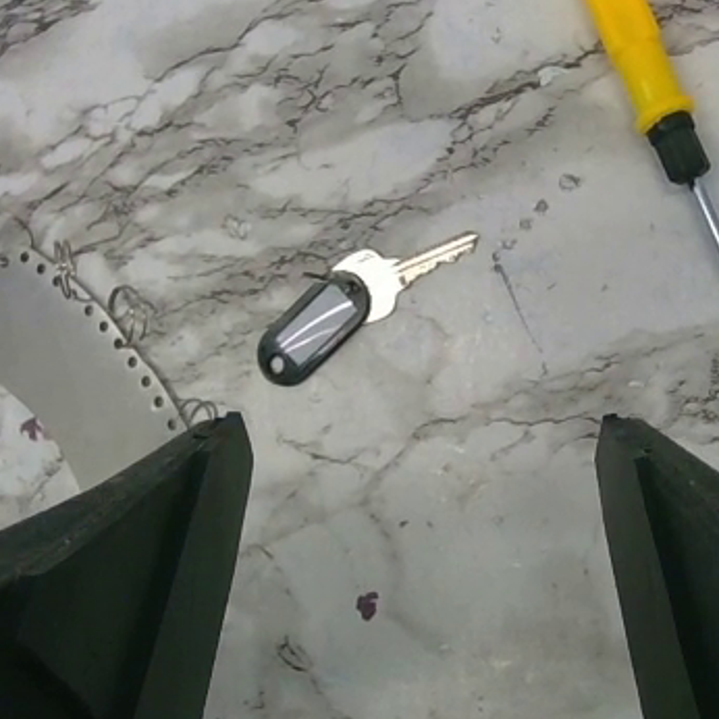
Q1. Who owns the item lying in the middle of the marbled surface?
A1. The photo can't show that.

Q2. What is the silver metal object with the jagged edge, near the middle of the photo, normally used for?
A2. It is normally used to open a lock.

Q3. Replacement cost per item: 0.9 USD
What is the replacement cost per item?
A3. The replacement cost is 0.9 USD per item.

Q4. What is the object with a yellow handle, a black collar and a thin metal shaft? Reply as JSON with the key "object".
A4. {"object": "screwdriver"}

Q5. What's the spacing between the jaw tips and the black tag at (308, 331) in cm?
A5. 14.2

